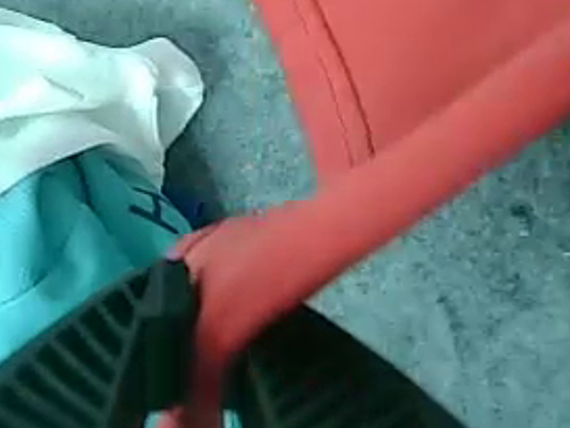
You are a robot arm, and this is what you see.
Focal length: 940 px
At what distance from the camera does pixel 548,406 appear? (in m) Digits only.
0.264
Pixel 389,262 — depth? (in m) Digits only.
0.288
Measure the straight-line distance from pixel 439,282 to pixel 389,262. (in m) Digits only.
0.017
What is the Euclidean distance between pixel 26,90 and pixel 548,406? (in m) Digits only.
0.170
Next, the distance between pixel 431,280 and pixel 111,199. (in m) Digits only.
0.097
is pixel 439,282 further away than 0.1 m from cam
yes
